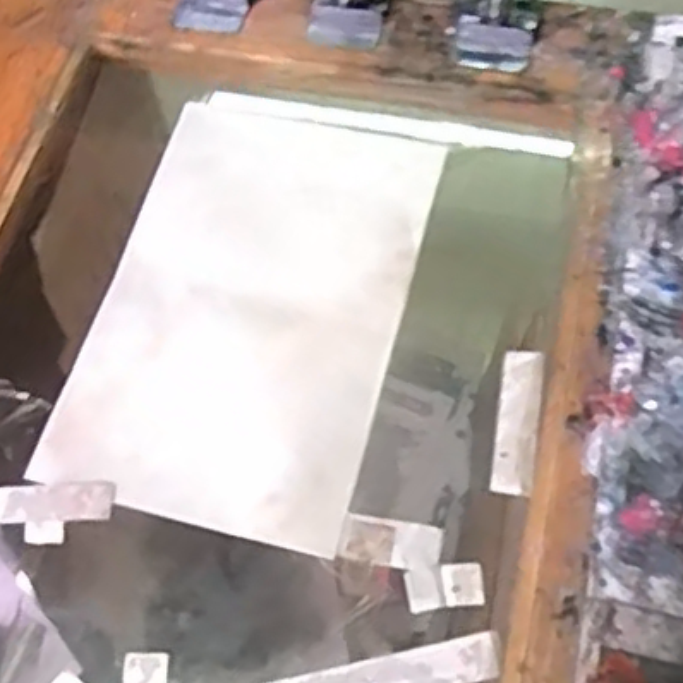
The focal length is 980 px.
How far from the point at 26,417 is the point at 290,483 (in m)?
0.185

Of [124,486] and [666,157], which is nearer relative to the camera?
[124,486]

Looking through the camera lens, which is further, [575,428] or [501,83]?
[501,83]

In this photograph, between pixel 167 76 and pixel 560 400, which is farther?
pixel 167 76

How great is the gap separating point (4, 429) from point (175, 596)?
6.49 inches

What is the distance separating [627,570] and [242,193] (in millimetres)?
359

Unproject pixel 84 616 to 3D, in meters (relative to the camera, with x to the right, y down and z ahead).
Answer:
(-0.153, 0.165, 0.590)

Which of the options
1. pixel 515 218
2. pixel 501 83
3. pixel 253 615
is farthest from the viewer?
pixel 515 218

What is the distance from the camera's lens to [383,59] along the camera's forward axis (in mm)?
761

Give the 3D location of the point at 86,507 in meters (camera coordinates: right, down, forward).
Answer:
(-0.161, 0.104, 0.621)

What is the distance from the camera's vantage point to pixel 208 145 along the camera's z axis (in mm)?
724

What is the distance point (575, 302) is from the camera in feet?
2.157

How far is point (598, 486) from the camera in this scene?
23.80 inches

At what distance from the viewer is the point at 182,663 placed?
1.889ft

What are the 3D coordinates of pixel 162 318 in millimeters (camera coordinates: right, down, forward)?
(-122, -16, 663)

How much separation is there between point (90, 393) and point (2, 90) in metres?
0.282

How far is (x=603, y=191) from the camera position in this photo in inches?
27.21

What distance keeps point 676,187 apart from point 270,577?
38.7 centimetres

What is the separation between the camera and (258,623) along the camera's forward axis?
0.584 meters

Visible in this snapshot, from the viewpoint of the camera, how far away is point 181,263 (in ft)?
2.240

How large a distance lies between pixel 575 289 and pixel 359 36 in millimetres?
270

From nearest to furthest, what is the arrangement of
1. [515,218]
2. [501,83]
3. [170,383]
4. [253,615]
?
1. [253,615]
2. [170,383]
3. [501,83]
4. [515,218]

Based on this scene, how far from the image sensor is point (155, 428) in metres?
0.643
